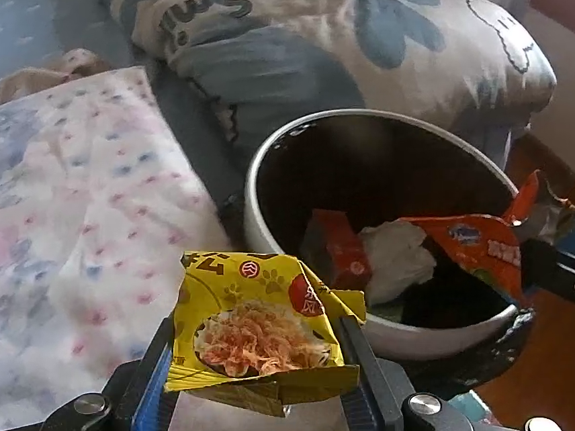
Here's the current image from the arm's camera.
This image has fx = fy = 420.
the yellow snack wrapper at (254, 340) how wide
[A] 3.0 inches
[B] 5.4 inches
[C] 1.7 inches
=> C
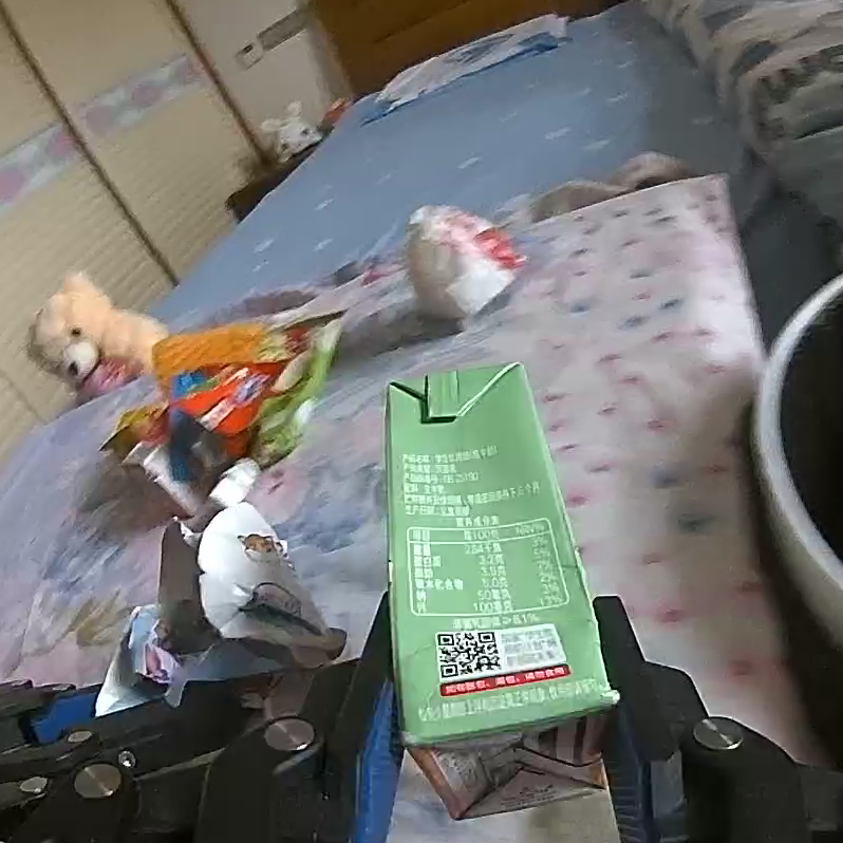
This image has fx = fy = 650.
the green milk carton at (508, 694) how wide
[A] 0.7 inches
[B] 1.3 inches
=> B
